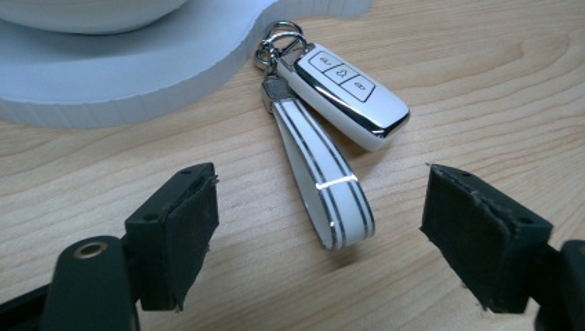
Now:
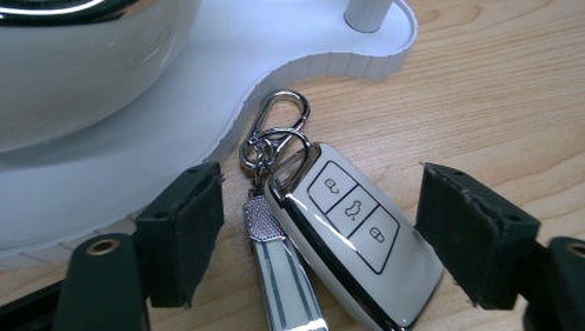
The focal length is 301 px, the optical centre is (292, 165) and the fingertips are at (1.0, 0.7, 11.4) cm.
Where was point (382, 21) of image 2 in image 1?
out of view
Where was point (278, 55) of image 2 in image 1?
out of view
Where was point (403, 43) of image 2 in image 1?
out of view
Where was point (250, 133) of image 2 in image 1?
[260, 42]
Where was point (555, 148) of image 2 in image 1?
[489, 59]
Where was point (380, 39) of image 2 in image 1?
out of view
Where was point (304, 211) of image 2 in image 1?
[307, 70]
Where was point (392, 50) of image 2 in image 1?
out of view
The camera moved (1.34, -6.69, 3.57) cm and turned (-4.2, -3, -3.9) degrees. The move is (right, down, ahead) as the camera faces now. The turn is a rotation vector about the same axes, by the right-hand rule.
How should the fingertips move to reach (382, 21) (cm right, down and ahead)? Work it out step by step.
Same point in image 1: out of view, so can't triangulate
Estimated depth ≈ 15.4 cm
Right of the camera ≈ 4.7 cm
Down from the camera ≈ -7.5 cm
Offset = (right, down, depth) - fingertips = (4.7, -7.5, 15.4) - (1.0, 0.7, 11.4) = (3.7, -8.2, 4.0) cm
Would the fingertips close on that exact spot? no
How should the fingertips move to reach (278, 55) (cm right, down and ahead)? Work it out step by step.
Same point in image 1: out of view, so can't triangulate
Estimated depth ≈ 13.8 cm
Right of the camera = (x - centre x) × depth / focal length = (278 - 292) × 13.8 / 301 = -0.6 cm
Down from the camera = (y - centre y) × depth / focal length = (55 - 165) × 13.8 / 301 = -5.0 cm
Offset = (right, down, depth) - fingertips = (-0.6, -5.0, 13.8) - (1.0, 0.7, 11.4) = (-1.6, -5.7, 2.4) cm
Would the fingertips close on that exact spot? no
